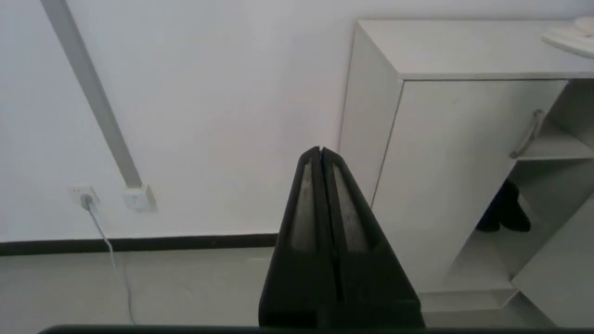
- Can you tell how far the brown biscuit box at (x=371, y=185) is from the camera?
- not in this picture
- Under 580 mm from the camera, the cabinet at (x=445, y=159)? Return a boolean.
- true
